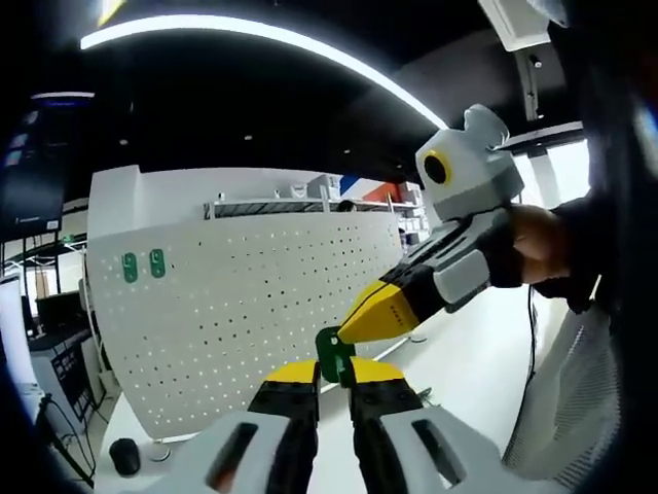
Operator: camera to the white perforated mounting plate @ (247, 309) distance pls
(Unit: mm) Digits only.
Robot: 335
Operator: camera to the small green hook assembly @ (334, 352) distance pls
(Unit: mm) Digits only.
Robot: 132
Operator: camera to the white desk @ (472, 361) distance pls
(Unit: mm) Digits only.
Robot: 352
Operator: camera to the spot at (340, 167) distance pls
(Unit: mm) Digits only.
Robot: 3717
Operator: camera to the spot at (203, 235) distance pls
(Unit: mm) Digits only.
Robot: 304
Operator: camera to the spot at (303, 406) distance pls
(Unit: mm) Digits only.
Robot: 62
